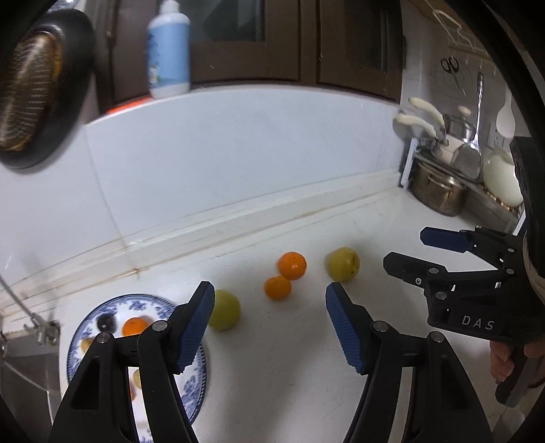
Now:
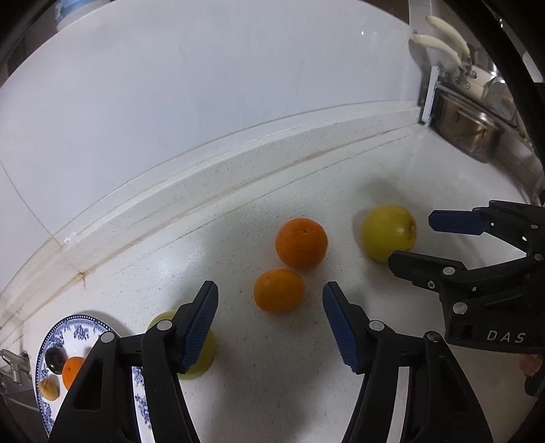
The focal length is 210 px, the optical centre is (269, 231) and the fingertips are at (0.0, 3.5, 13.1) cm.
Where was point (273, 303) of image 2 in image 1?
[274, 291]
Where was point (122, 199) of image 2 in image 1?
[181, 225]
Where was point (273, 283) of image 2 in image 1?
[275, 282]
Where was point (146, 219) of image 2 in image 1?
[196, 241]
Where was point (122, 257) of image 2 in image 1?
[173, 263]
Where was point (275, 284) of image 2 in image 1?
[276, 282]
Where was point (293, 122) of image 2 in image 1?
[297, 191]
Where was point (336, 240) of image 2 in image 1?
[312, 267]
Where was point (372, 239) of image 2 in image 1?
[332, 267]
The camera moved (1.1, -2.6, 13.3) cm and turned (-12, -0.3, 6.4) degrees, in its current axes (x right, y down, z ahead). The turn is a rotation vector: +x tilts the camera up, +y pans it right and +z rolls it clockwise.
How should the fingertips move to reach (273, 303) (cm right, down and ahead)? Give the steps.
Same point in image 1: (274, 291)
Lens distortion: small
With the camera's turn undone = (274, 291) rotated by (12, 0.3, -6.4) degrees = (279, 245)
Shift in y = 245 − 303 = -58 px
Pixels from centre = 245 − 231 = 14 px
Depth = (focal length × move down − pixels from centre × move ahead) ÷ shift = (210 × (-2.6) − 14 × 13.3) ÷ (-58) = (-546 − 186.2) ÷ (-58) = -732.2 ÷ (-58) = 12.6 cm
Right of the camera ≈ 0.2 cm
Down from the camera ≈ 4.5 cm
Offset = (right, down, depth) − fingertips = (0.2, 4.5, 12.6) − (0.0, 3.5, 13.1) = (0.2, 1.0, -0.5) cm
Between the fingers? yes
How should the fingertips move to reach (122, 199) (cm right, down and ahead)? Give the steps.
Same point in image 1: (181, 225)
Lens distortion: too large to triangulate
Depth by eye ≈ 17.6 cm
Right of the camera ≈ -15.3 cm
Down from the camera ≈ -3.3 cm
Offset = (right, down, depth) − fingertips = (-15.3, -3.3, 17.6) − (0.0, 3.5, 13.1) = (-15.3, -6.8, 4.5) cm
Between the fingers? no
